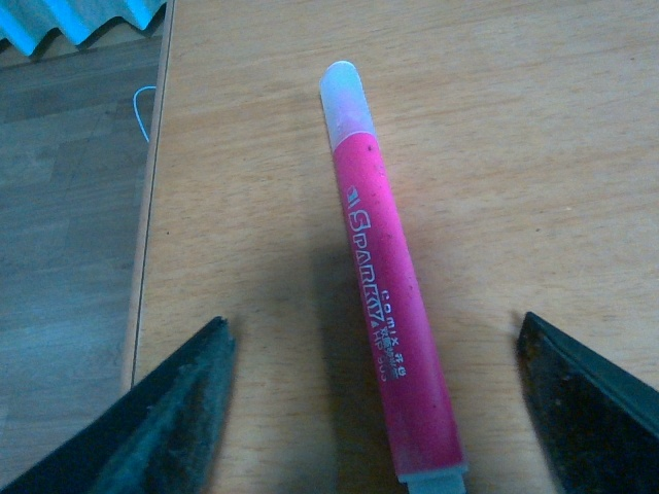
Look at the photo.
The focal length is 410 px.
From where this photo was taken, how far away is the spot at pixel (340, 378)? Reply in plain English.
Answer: Seen from the camera, the spot at pixel (340, 378) lies at a depth of 0.107 m.
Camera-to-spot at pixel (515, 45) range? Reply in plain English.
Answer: From the lens, the spot at pixel (515, 45) is about 0.161 m away.
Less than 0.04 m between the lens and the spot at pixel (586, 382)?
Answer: No.
